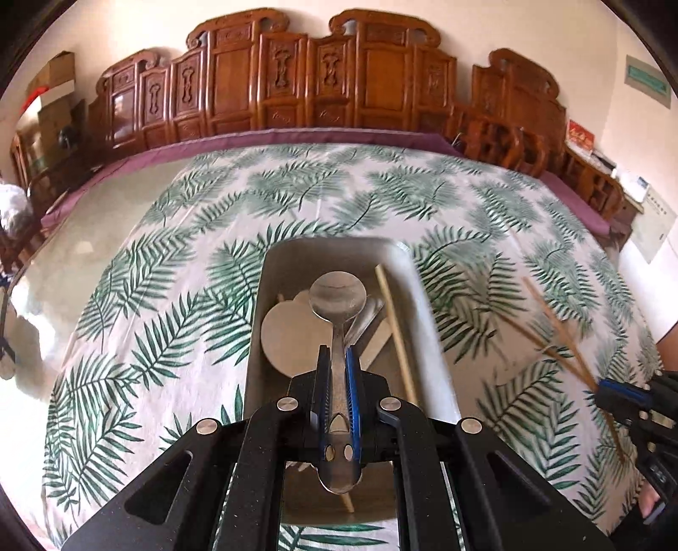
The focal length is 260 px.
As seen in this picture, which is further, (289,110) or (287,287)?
(289,110)

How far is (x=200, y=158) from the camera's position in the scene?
497mm

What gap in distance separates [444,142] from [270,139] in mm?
740

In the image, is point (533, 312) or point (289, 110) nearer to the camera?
point (533, 312)

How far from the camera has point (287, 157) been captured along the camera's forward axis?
18.66 inches

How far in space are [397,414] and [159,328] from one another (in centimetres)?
24.0

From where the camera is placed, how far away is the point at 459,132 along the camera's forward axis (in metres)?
0.912

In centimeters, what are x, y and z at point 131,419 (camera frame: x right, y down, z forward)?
(-17.7, 11.2, 14.9)

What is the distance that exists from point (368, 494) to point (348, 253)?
19.6 cm

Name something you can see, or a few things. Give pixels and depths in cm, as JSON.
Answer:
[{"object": "grey utensil box", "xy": [428, 313], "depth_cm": 17.4}, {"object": "palm-leaf cloth", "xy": [169, 296], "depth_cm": 23.7}, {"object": "metal spoon", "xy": [337, 296], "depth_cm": 15.5}, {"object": "chopstick", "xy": [396, 335], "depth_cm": 20.7}, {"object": "pale flat spoon", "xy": [288, 335], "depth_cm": 18.2}]

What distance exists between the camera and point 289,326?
18.5 centimetres

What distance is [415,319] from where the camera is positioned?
0.196 metres

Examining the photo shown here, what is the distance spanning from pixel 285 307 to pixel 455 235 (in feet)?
0.840

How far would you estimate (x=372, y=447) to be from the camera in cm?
6.3

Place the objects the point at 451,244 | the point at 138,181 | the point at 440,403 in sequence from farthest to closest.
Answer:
1. the point at 138,181
2. the point at 451,244
3. the point at 440,403

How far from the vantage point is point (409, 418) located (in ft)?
0.223

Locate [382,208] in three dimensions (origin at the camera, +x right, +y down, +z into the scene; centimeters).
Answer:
(6.2, -11.4, 35.6)

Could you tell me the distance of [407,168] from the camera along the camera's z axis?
0.462m
